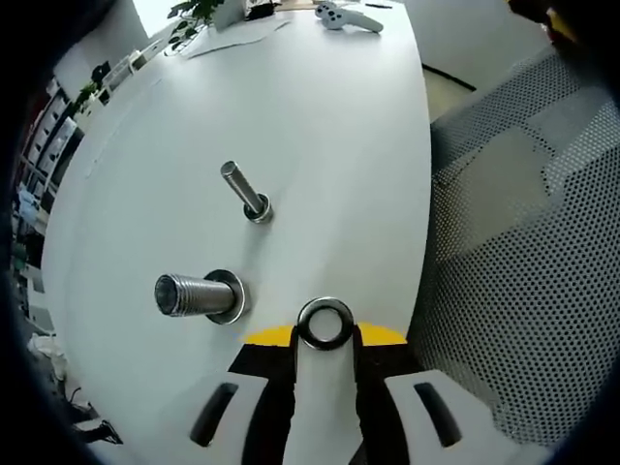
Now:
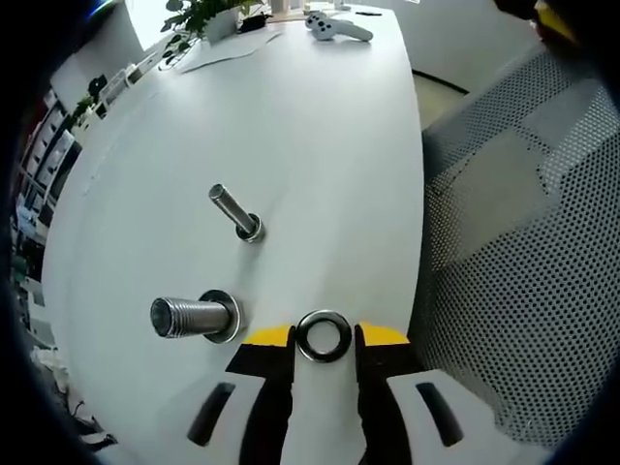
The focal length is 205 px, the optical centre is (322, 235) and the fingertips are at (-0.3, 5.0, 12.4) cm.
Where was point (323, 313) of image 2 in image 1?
[325, 301]
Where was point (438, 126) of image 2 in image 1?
[446, 120]
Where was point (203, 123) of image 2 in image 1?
[210, 108]
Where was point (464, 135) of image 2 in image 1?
[471, 129]
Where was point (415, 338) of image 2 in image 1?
[414, 336]
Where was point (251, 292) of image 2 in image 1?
[256, 273]
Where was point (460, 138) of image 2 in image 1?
[467, 132]
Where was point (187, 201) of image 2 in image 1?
[194, 182]
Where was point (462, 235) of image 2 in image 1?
[465, 230]
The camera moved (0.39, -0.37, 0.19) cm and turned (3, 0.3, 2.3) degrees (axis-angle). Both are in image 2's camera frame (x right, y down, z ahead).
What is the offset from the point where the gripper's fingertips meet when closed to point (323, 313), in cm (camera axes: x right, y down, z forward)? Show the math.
Match in image 1: (325, 301)
Lens distortion: small
With the camera's turn undone = (325, 301) rotated by (-3, -0.3, -2.3) degrees = (327, 313)
Shift in x = 327 − 323 = 4 px, too small to triangulate
Estimated depth ≈ 12.6 cm
Right of the camera ≈ 0.0 cm
Down from the camera ≈ 5.1 cm
From the fingertips = (right, down, depth) − fingertips = (0.0, 5.1, 12.6) − (-0.3, 5.0, 12.4) = (0.3, 0.1, 0.2) cm
Between the fingers? yes
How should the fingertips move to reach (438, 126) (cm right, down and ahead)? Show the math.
Match in image 1: (446, 120)
Lens distortion: too large to triangulate
Estimated depth ≈ 16.5 cm
Right of the camera ≈ 11.9 cm
Down from the camera ≈ -11.2 cm
From the fingertips = (right, down, depth) − fingertips = (11.9, -11.2, 16.5) − (-0.3, 5.0, 12.4) = (12.2, -16.2, 4.1) cm
Between the fingers? no
